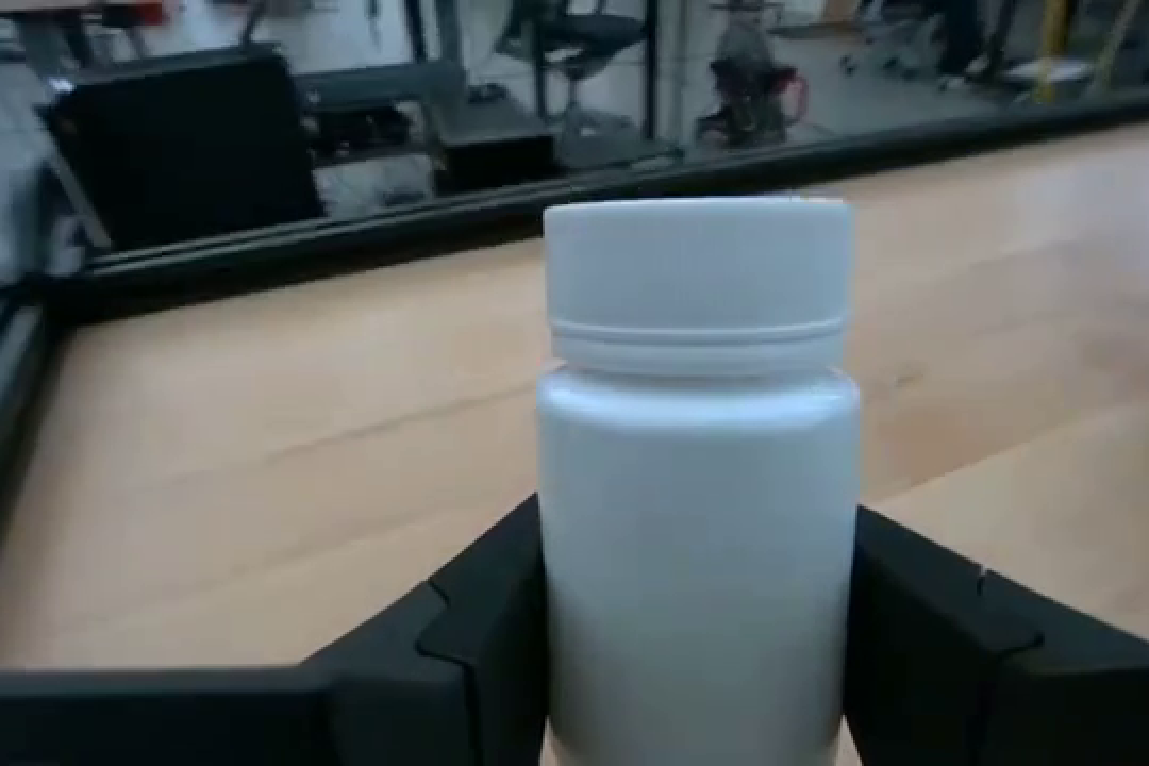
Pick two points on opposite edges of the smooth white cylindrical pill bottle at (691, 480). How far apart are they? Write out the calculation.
Real span ≈ 3.8 cm
Endpoints: (539, 480), (858, 480)
Apparent span = 858 - 539 = 319 px
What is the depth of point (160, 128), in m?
1.76
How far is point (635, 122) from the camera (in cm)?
315.3
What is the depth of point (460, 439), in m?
0.20
